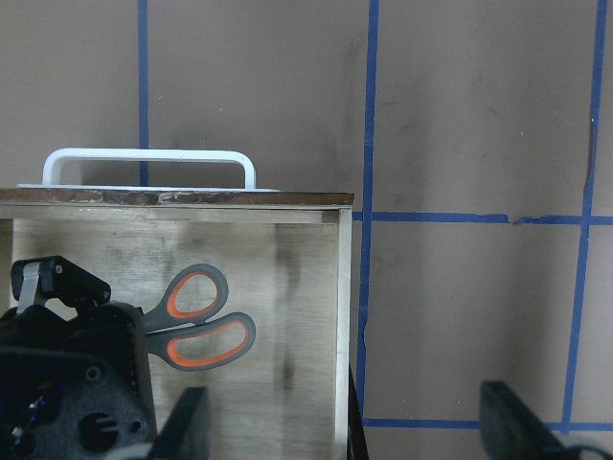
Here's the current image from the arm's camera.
(1) Please determine how far apart the point at <283, 302> and the point at <328, 70> are. Measure in millimeters. Roughly is fine.
Solution: around 249 mm
(2) Looking at this photo, is the point at <328, 70> farther from the camera than the point at <283, 302>? Answer yes or no.
Solution: yes
(3) How far is the point at <520, 26> from where the picture was taken, in millimeters? Roughly is fine.
Solution: around 458 mm
